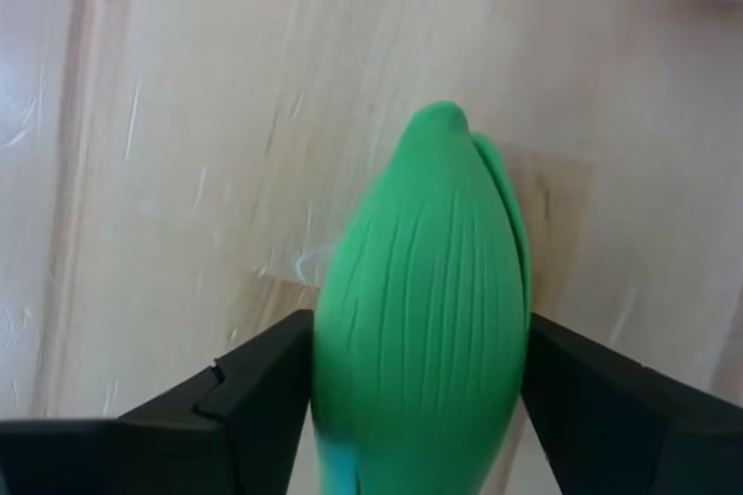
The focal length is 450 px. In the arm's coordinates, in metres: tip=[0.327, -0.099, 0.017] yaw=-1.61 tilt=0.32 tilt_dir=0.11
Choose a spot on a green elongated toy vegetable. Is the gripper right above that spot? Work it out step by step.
Green elongated toy vegetable: pixel (425, 303)
Going straight down, the gripper lands at: (413, 329)
Error right in the image: about 0.002 m
Error up in the image: about 0.010 m
Image right, in the arm's axes = (cos(yaw), sin(yaw)) = (cos(-1.61), sin(-1.61)) = (-0.039, -0.999)
Image up, in the arm's axes = (-sin(yaw), cos(yaw)) = (0.999, -0.039)
Move = error right * image right + error up * image up = 0.002 * (-0.039, -0.999) + 0.010 * (0.999, -0.039) = (0.010, -0.002) m
New position = tip + move = (0.327, -0.099) + (0.010, -0.002) = (0.337, -0.101) m
Distance to move = sqrt(0.010^2 + (-0.002)^2) = 0.010 m
Lined up (within 0.02 m)? 0.010 < 0.02, so yes
